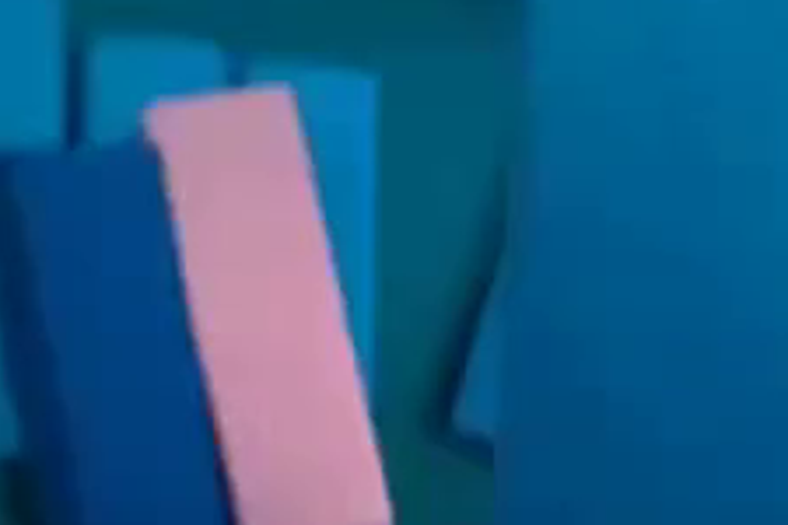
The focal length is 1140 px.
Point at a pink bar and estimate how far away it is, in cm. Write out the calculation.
Location: (264, 327)
Edges: (192, 342), (346, 307)
Size in the image = sqrt((346 - 192)^2 + (342 - 307)^2) = 158 px
True size ≈ 2.6 cm
Distance = focal length * true size / size in the image = 1140 * 2.6 / 158 = 18.8 cm
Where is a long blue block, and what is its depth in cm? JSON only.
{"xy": [698, 229], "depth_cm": 9.0}
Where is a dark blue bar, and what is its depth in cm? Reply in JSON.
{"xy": [85, 386], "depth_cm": 17.3}
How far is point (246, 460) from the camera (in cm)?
18.5
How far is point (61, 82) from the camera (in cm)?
17.8
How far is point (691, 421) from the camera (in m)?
0.09
